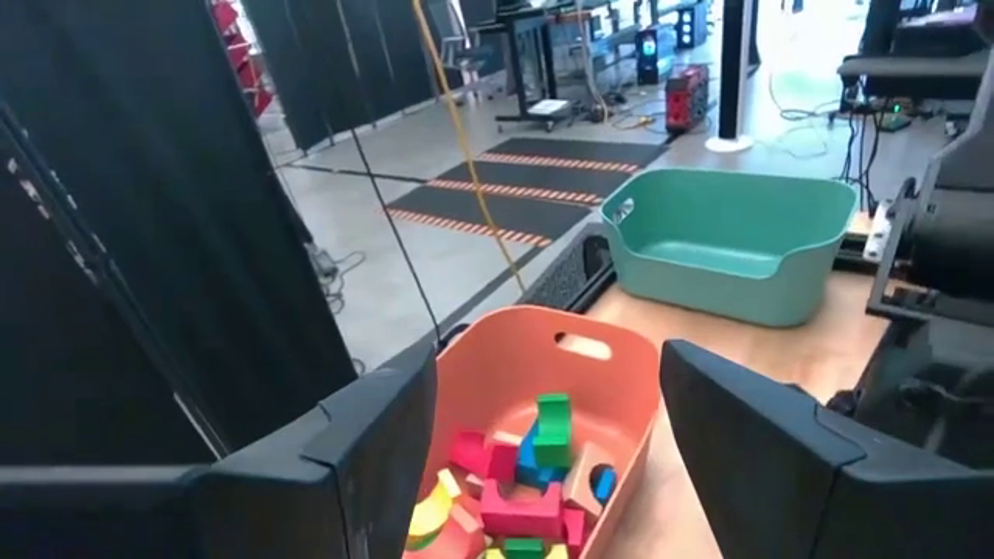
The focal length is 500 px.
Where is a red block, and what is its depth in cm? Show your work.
Pixel: (530, 519)
Edge pixels: (481, 507), (560, 510)
Apparent span = √((560 - 481)² + (510 - 507)²) = 79 px
Real span ≈ 5.9 cm
Depth = focal length × real span / apparent span = 500 × 5.9 / 79 = 37.3 cm
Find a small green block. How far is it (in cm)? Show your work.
Pixel: (553, 457)
Edge pixels: (552, 393), (552, 466)
Apparent span = 466 - 393 = 73 px
Real span ≈ 6.5 cm
Depth = focal length × real span / apparent span = 500 × 6.5 / 73 = 44.5 cm
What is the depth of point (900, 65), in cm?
85.7
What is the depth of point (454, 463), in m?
0.476
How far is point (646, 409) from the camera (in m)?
0.446
